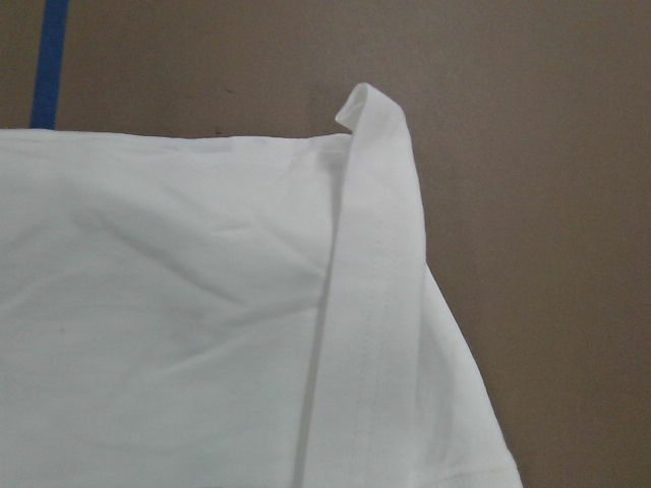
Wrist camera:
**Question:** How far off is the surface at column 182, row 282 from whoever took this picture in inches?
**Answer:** 6.7 in.

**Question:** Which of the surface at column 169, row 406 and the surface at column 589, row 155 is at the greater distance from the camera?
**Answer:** The surface at column 589, row 155.

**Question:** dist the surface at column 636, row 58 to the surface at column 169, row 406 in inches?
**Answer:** 11.0 in.

